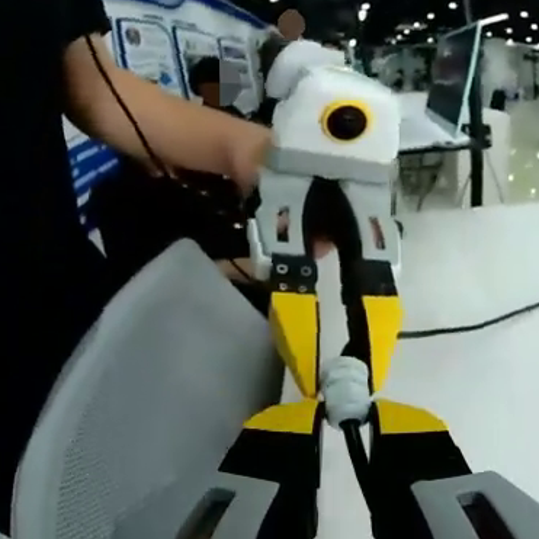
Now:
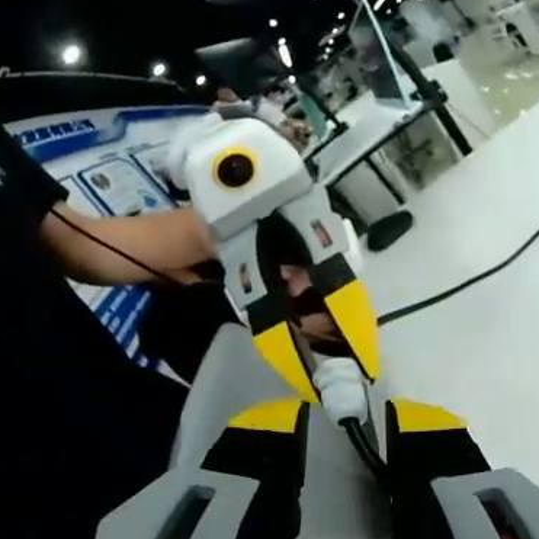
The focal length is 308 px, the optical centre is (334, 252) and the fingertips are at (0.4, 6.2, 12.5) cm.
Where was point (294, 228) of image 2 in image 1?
[350, 208]
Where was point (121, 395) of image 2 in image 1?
[57, 261]
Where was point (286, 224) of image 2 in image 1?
[343, 199]
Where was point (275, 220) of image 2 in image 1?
[332, 188]
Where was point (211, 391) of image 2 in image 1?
[142, 297]
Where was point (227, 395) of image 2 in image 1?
[155, 310]
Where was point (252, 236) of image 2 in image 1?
[303, 187]
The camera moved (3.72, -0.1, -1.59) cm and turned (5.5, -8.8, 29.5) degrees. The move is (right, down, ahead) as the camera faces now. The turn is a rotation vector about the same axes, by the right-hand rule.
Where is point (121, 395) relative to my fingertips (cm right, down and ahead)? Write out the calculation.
Match in image 1: (57, 261)
Lens distortion: too large to triangulate
Depth by eye ≈ 22.8 cm
Right of the camera ≈ -21.2 cm
Down from the camera ≈ 14.3 cm
From the fingertips = (right, down, depth) - fingertips = (-21.2, 14.3, 22.8) - (0.4, 6.2, 12.5) = (-21.6, 8.1, 10.3) cm
If I closed now, would that point be between the fingertips? no
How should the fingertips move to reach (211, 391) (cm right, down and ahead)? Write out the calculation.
Match in image 1: (142, 297)
Lens distortion: large, but it mostly cancels out here
Corrected for the turn = (142, 297) rotated by (-5.5, 8.8, -29.5) degrees = (247, 397)
Shift in x = 247 - 211 = 36 px
Pixels from centre = 247 - 334 = -87 px
Depth = (focal length · move right - pixels from centre · move ahead) / shift = (308 · 3.72 - (-87) · (-1.59)) / 36 = (1145.76 - 138.33) / 36 = 1007.43 / 36 = 28.0 cm
Right of the camera ≈ -12.9 cm
Down from the camera ≈ 14.5 cm
From the fingertips = (right, down, depth) - fingertips = (-12.9, 14.5, 28.0) - (0.4, 6.2, 12.5) = (-13.3, 8.3, 15.5) cm
If I closed now, would that point be between the fingertips? no
